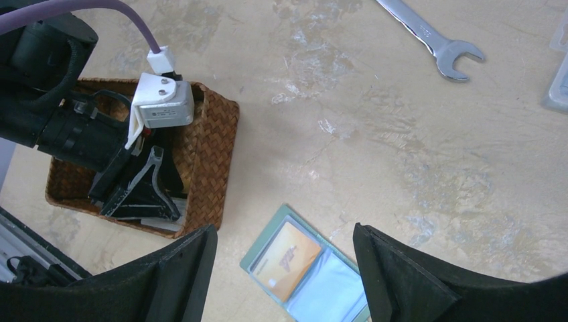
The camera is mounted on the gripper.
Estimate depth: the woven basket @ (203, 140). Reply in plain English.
From the viewpoint of this photo, the woven basket is 34.7 centimetres away.
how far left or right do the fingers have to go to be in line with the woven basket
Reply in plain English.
The left/right gap between the gripper fingers and the woven basket measures 9.7 centimetres left.
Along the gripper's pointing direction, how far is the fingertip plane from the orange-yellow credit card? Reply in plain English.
Projected onto the approach axis, the distance from the fingertips to the orange-yellow credit card comes to 10.3 centimetres.
